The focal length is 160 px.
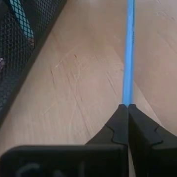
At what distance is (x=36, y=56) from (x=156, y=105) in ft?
0.345

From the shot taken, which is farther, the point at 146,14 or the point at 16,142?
the point at 146,14

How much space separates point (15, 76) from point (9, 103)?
21 mm

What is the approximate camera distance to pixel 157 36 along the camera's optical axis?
0.130 m

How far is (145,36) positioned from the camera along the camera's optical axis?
13.3 centimetres

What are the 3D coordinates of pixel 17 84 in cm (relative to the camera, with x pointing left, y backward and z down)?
(5.2, -12.9, -0.3)

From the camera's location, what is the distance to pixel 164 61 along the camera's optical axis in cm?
11.7

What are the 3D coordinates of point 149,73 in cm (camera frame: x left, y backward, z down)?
(-4.6, -11.4, -1.1)

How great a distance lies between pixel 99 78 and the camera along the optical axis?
0.120 meters

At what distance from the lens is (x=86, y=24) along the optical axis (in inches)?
5.97

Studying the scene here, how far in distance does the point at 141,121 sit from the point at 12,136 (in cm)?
8.4

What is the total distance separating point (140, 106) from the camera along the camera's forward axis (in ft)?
0.338

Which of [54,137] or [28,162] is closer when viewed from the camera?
[28,162]

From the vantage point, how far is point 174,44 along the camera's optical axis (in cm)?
12.4

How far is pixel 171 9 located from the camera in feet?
0.475

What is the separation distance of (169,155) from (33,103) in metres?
0.099

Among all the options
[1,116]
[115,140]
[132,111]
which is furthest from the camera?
[1,116]

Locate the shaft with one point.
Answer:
(128, 54)
